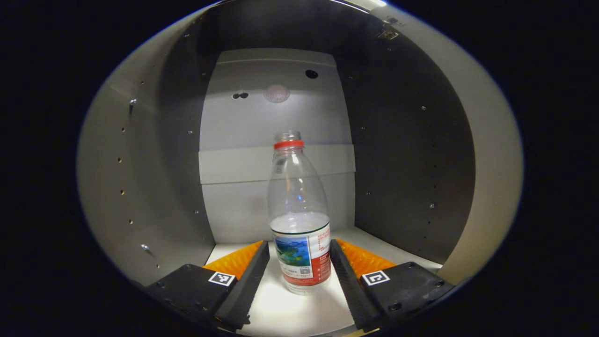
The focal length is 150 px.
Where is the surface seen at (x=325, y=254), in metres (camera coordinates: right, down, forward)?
(0.029, 0.101, 0.134)

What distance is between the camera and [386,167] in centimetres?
25.0

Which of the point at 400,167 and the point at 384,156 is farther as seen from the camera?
the point at 384,156

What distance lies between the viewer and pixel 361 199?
33.6 centimetres

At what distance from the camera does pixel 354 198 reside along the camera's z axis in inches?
14.23

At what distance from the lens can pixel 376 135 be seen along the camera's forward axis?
0.876 feet

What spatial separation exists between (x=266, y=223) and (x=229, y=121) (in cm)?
27.1

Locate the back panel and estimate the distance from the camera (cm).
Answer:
(240,209), 29.8 cm

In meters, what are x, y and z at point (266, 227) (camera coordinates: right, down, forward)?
(-0.071, 0.147, 0.313)

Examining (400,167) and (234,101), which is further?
(234,101)

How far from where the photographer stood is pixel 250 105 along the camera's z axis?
0.30 metres

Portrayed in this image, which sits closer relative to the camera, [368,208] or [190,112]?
[190,112]

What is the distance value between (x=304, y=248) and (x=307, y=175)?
0.266 feet

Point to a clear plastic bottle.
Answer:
(299, 211)

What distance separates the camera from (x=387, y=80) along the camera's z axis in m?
0.19

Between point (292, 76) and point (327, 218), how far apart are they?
0.38 meters

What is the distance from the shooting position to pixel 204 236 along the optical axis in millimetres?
235

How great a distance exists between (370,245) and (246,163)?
0.33 metres

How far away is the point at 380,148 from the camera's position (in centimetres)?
26.2
